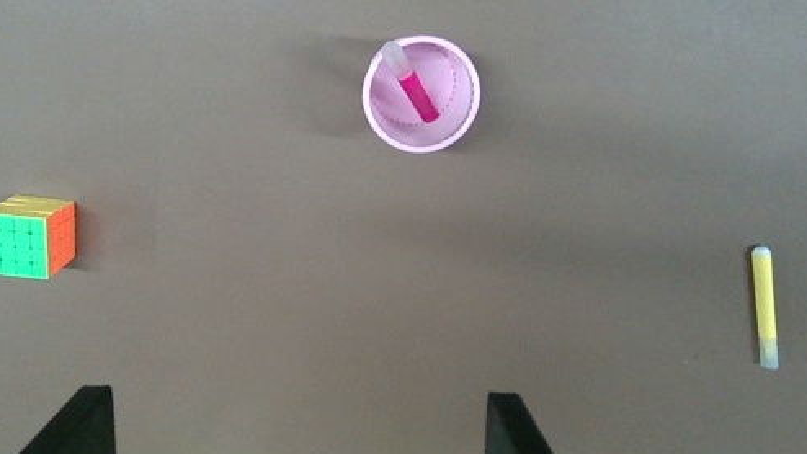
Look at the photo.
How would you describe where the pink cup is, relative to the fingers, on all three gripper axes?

right by 5.4 cm, up by 10.5 cm, forward by 42.6 cm

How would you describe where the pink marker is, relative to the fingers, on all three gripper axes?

right by 5.0 cm, up by 13.4 cm, forward by 31.7 cm

